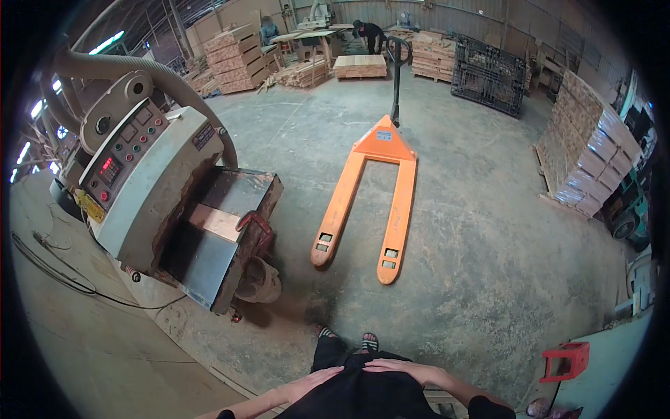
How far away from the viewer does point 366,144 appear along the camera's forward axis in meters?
2.13

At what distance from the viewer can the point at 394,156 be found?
209.9 centimetres

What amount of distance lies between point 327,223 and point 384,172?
80.6 cm

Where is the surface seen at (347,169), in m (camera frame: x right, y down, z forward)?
(0.074, -0.409, 2.123)

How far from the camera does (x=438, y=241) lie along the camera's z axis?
1.68 metres

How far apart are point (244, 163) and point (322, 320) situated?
2.16 metres

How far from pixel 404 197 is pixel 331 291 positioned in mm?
998

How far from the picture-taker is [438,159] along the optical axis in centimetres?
219.1

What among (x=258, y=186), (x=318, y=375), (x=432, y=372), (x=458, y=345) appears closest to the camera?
(x=432, y=372)

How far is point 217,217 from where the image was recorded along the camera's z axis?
84.6cm

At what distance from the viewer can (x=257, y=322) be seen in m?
1.48

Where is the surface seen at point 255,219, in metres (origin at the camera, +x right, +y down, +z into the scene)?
(-0.357, 0.038, 0.851)

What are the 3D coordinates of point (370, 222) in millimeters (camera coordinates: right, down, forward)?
(267, 100, 1852)

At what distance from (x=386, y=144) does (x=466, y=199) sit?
3.217ft

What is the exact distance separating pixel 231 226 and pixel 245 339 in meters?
1.22

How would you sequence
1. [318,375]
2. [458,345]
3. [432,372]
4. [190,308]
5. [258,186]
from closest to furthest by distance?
[432,372] < [318,375] < [258,186] < [458,345] < [190,308]

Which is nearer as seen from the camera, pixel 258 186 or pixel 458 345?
pixel 258 186

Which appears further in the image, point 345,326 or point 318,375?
point 345,326

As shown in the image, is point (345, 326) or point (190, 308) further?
point (190, 308)

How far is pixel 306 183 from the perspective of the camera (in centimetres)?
222.6

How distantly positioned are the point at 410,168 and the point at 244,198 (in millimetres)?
1633

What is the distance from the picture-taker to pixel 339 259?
66.93 inches

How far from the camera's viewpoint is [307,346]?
1.37 meters
